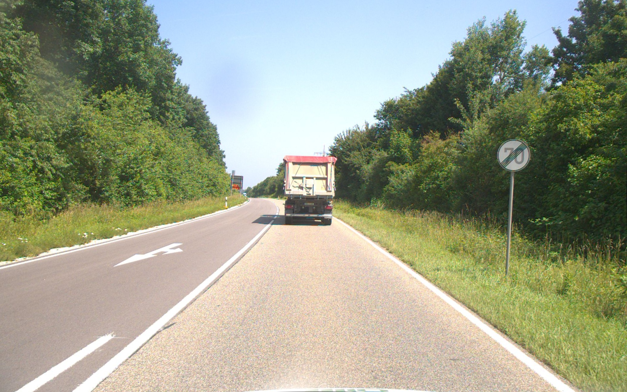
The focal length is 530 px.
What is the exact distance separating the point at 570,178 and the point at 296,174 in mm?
14041

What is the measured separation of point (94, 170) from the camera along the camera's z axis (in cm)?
2884

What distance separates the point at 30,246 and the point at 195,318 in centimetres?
837

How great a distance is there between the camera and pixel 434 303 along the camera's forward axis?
7605 mm

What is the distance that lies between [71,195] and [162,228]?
222 inches

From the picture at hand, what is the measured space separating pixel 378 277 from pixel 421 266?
1.71 metres

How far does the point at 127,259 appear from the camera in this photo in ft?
38.3

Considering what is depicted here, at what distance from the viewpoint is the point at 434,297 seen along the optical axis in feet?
26.6

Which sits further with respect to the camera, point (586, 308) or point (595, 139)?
point (595, 139)

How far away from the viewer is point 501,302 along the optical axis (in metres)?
7.30

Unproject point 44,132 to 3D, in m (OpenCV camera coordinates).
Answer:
(-11.74, -2.46, 22.55)

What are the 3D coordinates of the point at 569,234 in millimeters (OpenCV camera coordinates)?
(6362, 1016, 13397)

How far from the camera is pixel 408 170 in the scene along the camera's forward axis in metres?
43.3

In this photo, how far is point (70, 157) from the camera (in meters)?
23.7

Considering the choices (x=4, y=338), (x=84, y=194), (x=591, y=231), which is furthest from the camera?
(x=84, y=194)

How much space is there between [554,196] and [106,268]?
12.0 metres

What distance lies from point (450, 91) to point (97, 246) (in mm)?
39625

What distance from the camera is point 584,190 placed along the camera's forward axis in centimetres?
1357

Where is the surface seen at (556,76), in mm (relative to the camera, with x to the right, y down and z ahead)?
(13304, -6174, 29473)

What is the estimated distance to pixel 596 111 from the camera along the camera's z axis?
49.5ft

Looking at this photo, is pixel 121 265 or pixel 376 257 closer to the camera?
pixel 121 265

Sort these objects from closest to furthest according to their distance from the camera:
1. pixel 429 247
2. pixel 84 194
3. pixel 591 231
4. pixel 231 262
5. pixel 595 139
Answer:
pixel 231 262, pixel 591 231, pixel 595 139, pixel 429 247, pixel 84 194
